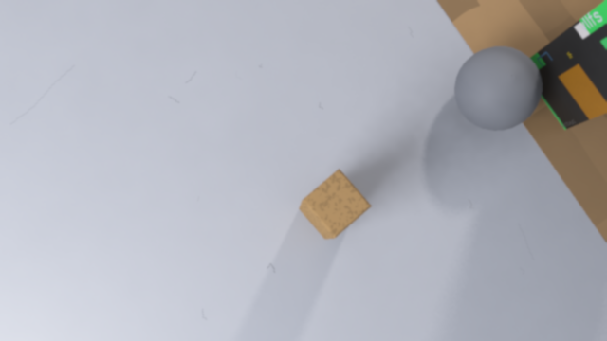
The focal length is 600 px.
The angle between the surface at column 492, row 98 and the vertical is 53°.
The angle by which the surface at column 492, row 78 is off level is 24°.
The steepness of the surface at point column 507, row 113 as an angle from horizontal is 49°.
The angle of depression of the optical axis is 83°.
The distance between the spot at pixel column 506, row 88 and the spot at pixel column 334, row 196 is 97 millimeters.
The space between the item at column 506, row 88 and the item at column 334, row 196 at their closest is 69 millimeters.
